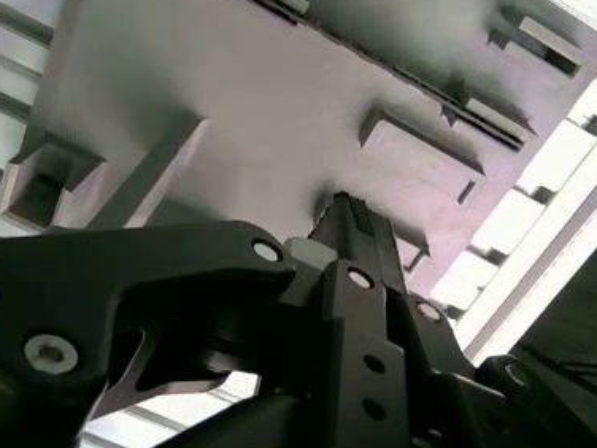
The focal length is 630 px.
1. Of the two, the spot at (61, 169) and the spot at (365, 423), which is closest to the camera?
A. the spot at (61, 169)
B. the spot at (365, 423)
B
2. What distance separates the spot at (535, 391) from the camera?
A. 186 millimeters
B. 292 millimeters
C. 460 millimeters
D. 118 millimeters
D
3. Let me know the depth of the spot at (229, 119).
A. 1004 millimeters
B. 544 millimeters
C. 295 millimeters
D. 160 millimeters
C
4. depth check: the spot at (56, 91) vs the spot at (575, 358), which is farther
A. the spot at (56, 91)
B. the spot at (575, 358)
B
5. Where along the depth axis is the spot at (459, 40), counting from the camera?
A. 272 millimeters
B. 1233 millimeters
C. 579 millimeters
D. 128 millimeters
A
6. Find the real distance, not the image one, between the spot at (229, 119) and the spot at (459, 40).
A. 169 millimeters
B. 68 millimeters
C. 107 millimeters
C
